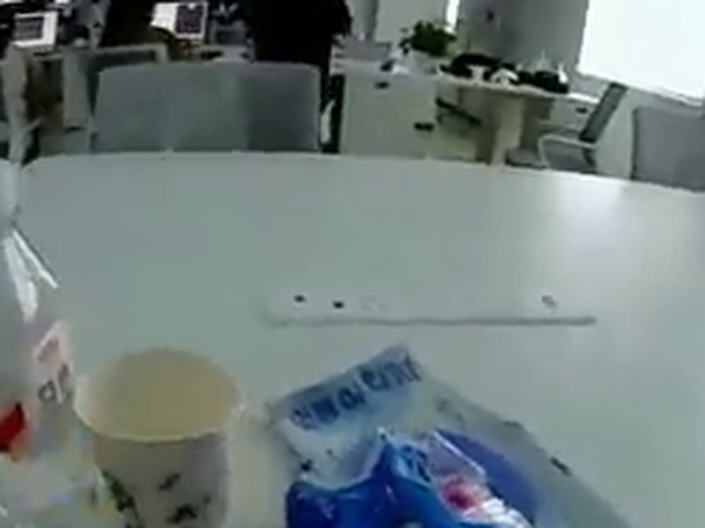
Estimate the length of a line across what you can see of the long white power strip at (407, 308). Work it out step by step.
Actual size ~ 28.1 cm
Endpoints: (266, 308), (579, 308)
Size in pixels = 579 - 266 = 313 px
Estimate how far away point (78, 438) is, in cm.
21.4
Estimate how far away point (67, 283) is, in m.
0.456
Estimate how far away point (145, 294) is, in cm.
45.7
